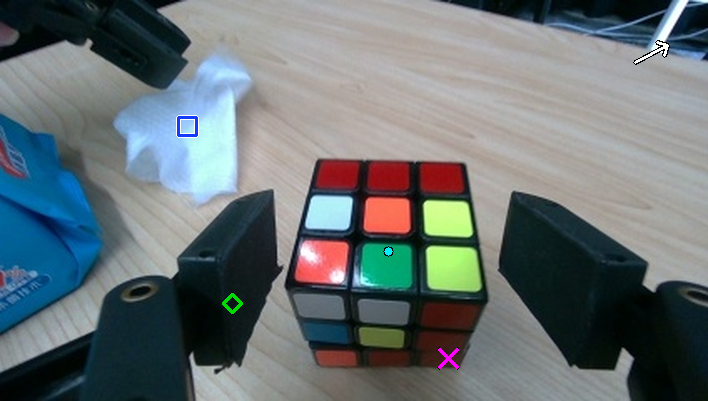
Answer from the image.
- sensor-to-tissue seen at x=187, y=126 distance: 9 inches
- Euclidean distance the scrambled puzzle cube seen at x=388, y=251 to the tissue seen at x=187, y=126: 7 inches
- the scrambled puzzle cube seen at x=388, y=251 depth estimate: 3 inches
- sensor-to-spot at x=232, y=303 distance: 3 inches
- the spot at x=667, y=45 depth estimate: 54 inches
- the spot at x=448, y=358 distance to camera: 5 inches
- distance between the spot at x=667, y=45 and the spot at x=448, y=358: 71 inches
